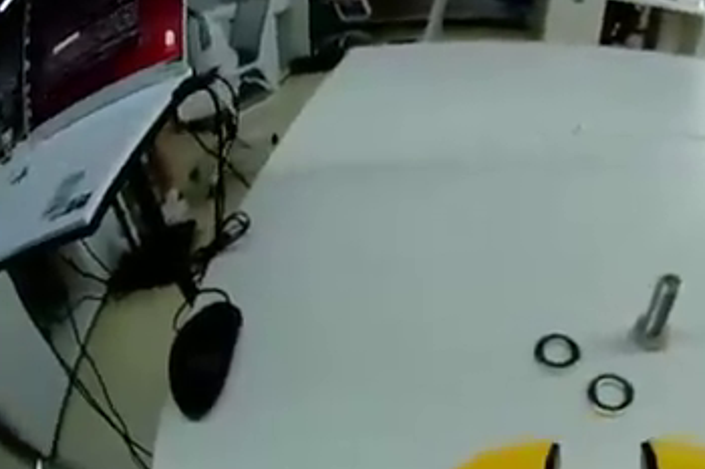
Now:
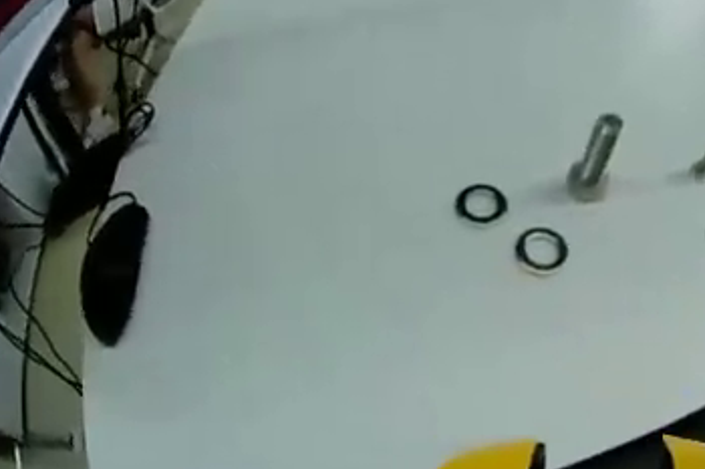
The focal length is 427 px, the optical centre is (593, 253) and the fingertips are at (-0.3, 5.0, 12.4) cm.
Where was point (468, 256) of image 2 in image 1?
[545, 398]
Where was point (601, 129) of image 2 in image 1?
[661, 288]
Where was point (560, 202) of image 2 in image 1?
[628, 350]
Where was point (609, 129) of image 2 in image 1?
[669, 288]
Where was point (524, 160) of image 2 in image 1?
[595, 312]
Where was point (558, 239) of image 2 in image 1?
[625, 384]
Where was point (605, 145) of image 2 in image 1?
[666, 302]
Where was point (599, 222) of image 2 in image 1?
[662, 369]
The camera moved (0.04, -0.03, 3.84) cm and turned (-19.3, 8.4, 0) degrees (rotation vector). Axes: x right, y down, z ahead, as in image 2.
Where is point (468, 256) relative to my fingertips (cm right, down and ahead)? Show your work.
Same point in image 1: (545, 398)
Lens distortion: too large to triangulate
Depth ≈ 26.6 cm
Right of the camera ≈ -8.0 cm
Down from the camera ≈ 0.2 cm
From the fingertips = (right, down, depth) − fingertips = (-8.0, 0.2, 26.6) − (-0.3, 5.0, 12.4) = (-7.7, -4.8, 14.2) cm
Between the fingers? no
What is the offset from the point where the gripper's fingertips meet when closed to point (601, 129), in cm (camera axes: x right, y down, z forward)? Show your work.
Same point in image 1: (661, 288)
Lens distortion: too large to triangulate
Depth ≈ 26.7 cm
Right of the camera = (x − centre x) × depth / focal length = (601 − 593) × 26.7 / 427 = 0.5 cm
Down from the camera = (y − centre y) × depth / focal length = (129 − 253) × 26.7 / 427 = -7.8 cm
From the fingertips = (right, down, depth) − fingertips = (0.5, -7.8, 26.7) − (-0.3, 5.0, 12.4) = (0.8, -12.8, 14.3) cm
Between the fingers? no
